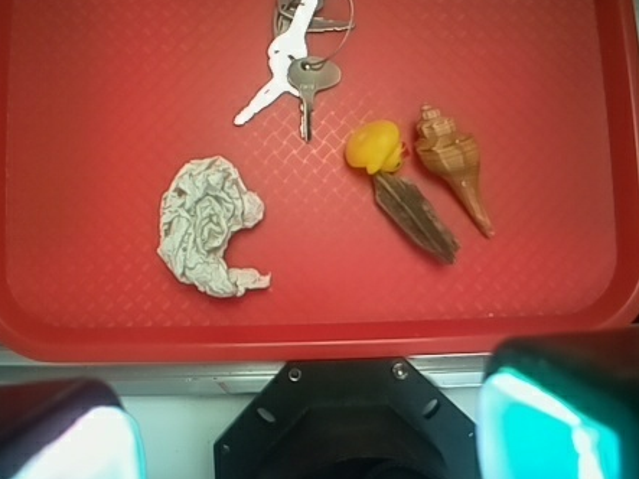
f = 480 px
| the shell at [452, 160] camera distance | 285 mm |
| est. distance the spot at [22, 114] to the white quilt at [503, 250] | Can't see any white quilt |
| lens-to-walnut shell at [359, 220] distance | Can't see any walnut shell |
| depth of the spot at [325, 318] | 292 mm |
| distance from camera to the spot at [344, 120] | 300 mm |
